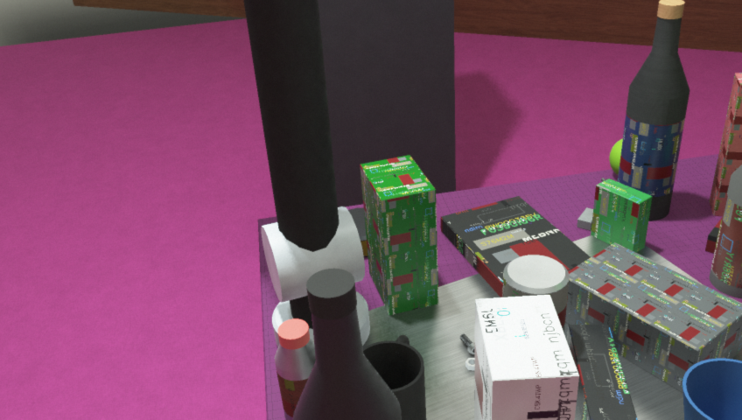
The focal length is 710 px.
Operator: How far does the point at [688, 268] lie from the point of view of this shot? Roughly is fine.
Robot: Approximately 92 centimeters
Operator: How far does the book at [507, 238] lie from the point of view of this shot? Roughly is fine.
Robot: Approximately 96 centimeters
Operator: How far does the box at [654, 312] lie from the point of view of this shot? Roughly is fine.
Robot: Approximately 75 centimeters
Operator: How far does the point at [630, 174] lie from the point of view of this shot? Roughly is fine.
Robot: Approximately 100 centimeters
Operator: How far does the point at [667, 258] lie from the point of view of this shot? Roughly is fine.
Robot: Approximately 94 centimeters
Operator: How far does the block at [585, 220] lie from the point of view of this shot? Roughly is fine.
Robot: Approximately 101 centimeters
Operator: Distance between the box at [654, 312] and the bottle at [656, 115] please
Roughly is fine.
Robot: Approximately 31 centimeters
